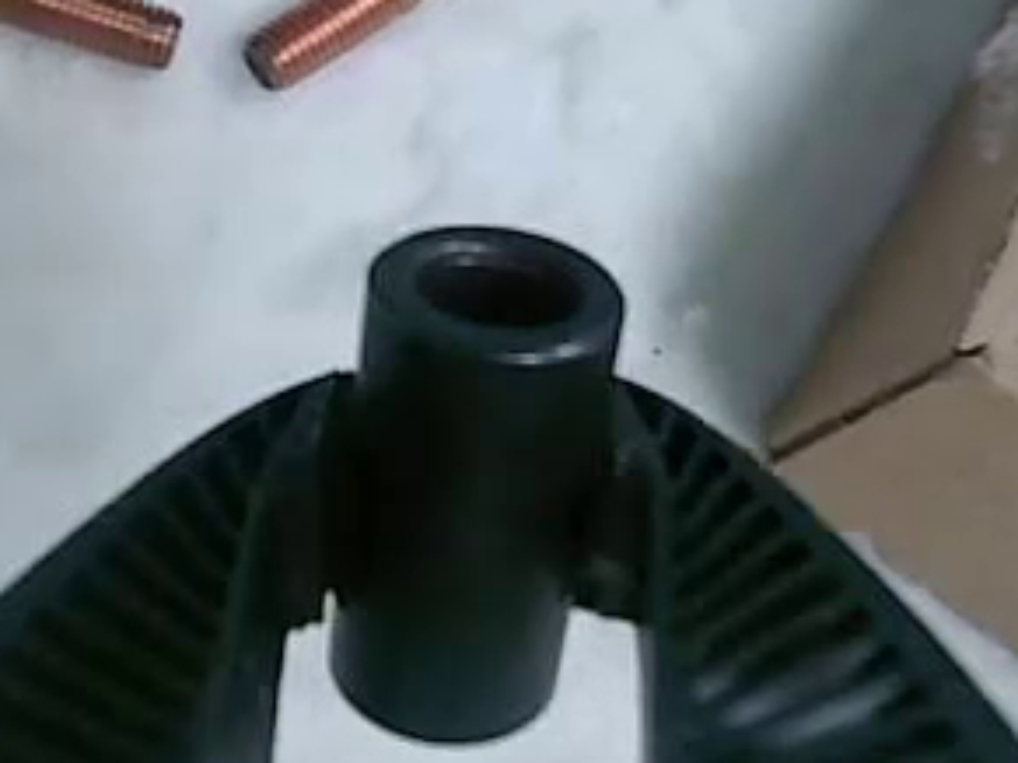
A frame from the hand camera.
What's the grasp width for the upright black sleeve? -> 0.025 m
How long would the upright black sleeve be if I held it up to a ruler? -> 0.041 m
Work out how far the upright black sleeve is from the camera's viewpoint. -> 0.114 m
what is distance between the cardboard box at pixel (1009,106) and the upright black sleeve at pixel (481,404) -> 0.128 m
